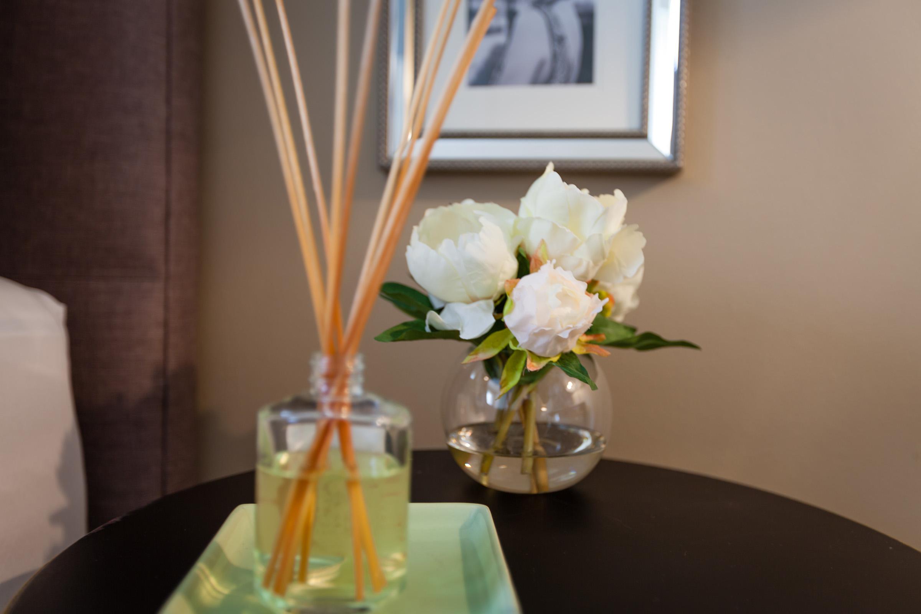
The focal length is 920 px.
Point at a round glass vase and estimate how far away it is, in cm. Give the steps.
Pixel: (526, 428)
Edges: (443, 425), (609, 432)
Apparent size = sqrt((609 - 443)**2 + (432 - 425)**2) = 166 px
Physical size ~ 12.6 cm
Depth = focal length * physical size / apparent size = 920 * 12.6 / 166 = 69.8 cm
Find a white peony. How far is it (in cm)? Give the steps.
Pixel: (463, 263)
Edges: (461, 335), (469, 201)
Apparent size = sqrt((469 - 461)**2 + (335 - 201)**2) = 134 px
Physical size ~ 9.5 cm
Depth = focal length * physical size / apparent size = 920 * 9.5 / 134 = 65.2 cm
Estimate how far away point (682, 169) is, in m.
0.974
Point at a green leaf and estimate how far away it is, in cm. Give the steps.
Pixel: (650, 342)
Edges: (605, 343), (699, 346)
Apparent size = sqrt((699 - 605)**2 + (346 - 343)**2) = 94 px
Physical size ~ 7.5 cm
Depth = focal length * physical size / apparent size = 920 * 7.5 / 94 = 73.4 cm
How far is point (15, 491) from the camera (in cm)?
72.9
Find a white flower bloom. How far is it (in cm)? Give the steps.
Pixel: (578, 226)
Edges: (521, 199), (642, 259)
Apparent size = sqrt((642 - 521)**2 + (259 - 199)**2) = 135 px
Physical size ~ 9.6 cm
Depth = focal length * physical size / apparent size = 920 * 9.6 / 135 = 65.4 cm
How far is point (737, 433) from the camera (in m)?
0.983
